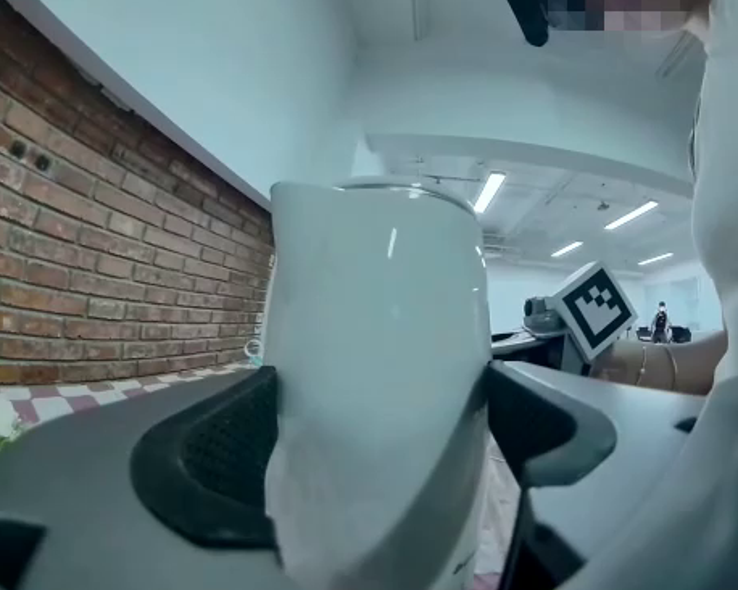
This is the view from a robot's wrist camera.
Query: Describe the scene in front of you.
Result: A smooth, pale, rounded container is held between two dark-padded gripper jaws. A brick wall and a checkered surface are on the left, and a black-and-white square marker is on the right. Behind them is a bright white room with ceiling lights, and a person stands far off in the background.
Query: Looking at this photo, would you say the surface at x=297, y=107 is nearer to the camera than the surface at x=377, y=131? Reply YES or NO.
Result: YES
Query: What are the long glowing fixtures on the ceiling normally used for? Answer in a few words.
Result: Lighting the room
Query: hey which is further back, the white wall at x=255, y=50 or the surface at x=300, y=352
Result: white wall at x=255, y=50
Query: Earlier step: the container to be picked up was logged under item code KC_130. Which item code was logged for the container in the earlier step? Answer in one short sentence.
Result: The logged item code was KC_130.
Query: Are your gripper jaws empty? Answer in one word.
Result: No
